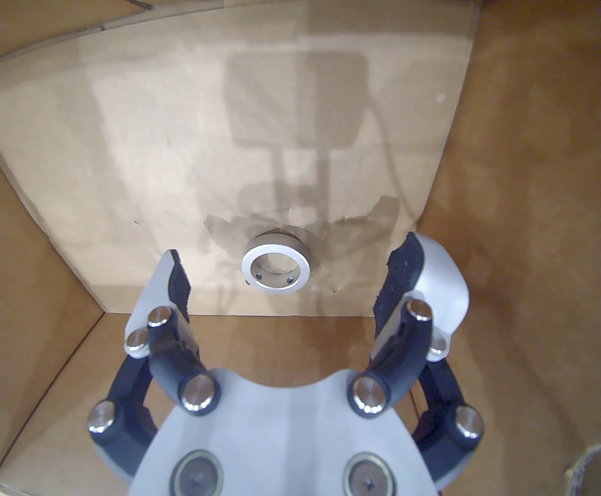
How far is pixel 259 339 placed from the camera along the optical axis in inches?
8.01

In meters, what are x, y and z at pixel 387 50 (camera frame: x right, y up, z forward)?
(0.044, 0.085, 0.094)

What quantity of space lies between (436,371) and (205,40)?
0.164m

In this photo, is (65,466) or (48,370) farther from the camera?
(48,370)

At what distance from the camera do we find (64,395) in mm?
165

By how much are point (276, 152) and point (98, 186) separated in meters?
0.121

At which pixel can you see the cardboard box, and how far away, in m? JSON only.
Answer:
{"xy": [516, 188], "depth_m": 0.078}

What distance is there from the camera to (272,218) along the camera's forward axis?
0.150m

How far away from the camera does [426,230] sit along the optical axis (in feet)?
0.453

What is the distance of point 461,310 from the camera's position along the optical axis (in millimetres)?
73

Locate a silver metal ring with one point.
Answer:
(276,284)

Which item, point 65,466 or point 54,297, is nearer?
point 65,466

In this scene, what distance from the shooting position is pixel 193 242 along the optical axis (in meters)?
0.168

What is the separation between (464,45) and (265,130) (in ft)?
0.330

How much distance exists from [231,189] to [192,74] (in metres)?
0.061

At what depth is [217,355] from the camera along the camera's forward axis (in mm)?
193

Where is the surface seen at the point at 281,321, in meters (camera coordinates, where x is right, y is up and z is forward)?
(-0.008, -0.078, 0.216)

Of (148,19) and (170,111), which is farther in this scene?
(170,111)

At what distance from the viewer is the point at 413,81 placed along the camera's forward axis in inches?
3.94
